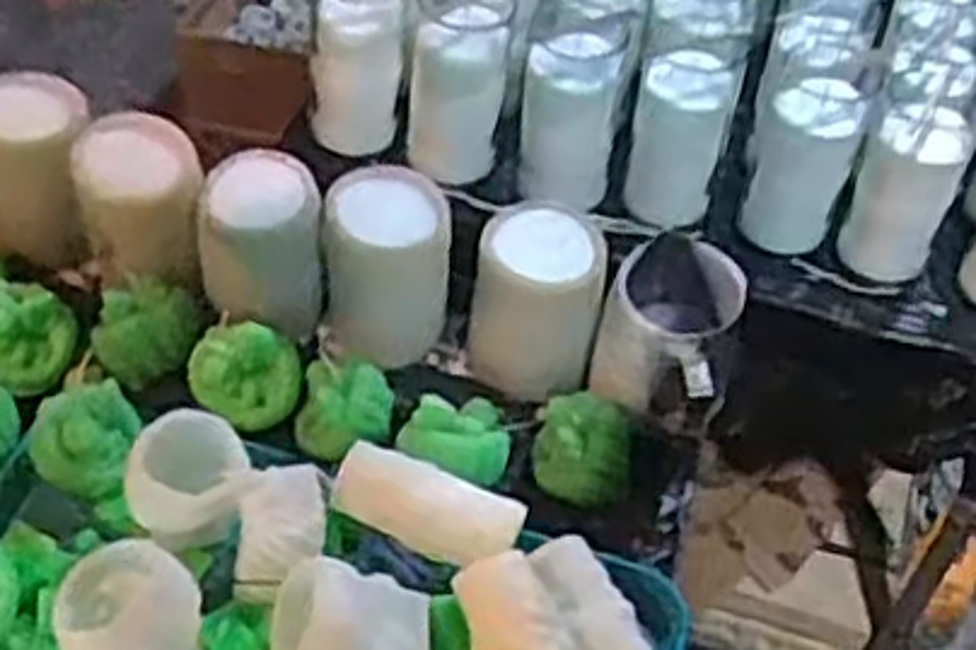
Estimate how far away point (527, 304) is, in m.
0.902
